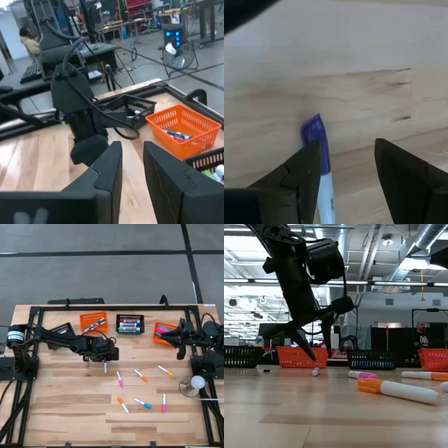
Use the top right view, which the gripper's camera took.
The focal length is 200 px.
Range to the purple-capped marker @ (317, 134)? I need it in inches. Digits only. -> 4.9
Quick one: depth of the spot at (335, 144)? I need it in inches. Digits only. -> 5.4
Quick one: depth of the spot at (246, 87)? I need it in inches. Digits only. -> 4.4
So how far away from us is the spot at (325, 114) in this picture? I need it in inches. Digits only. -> 5.2
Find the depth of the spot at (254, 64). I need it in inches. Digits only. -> 4.4
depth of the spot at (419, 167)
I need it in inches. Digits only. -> 2.9
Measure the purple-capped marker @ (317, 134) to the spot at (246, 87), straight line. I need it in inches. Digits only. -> 1.9
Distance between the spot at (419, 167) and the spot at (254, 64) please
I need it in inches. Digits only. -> 3.8
